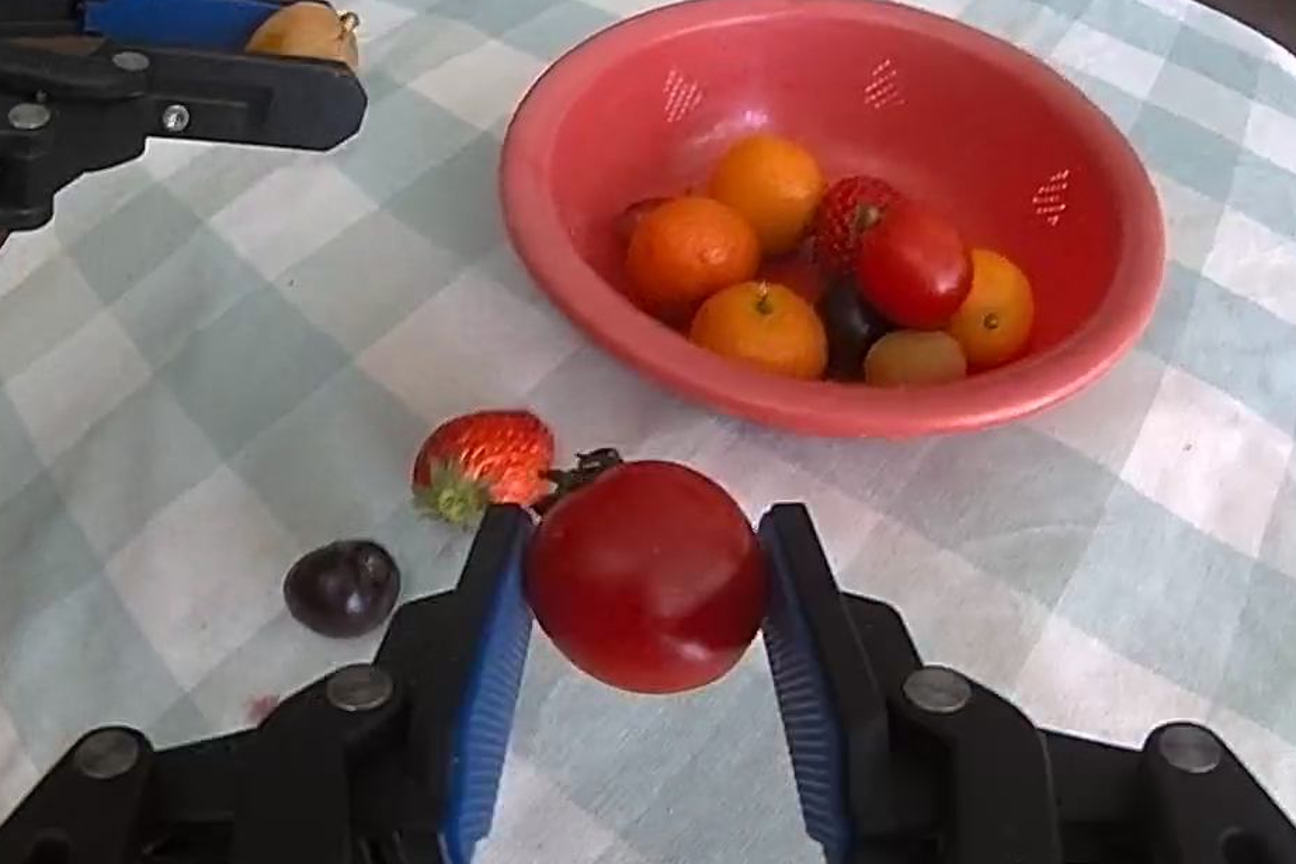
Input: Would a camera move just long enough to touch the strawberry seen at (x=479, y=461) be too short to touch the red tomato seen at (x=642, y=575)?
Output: No
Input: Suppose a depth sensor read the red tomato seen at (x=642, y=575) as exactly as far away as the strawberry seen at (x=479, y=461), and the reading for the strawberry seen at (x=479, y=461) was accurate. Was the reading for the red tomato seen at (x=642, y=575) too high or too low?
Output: Too high
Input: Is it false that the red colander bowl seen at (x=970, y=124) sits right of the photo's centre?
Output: No
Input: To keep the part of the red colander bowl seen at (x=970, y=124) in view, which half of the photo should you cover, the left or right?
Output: Left
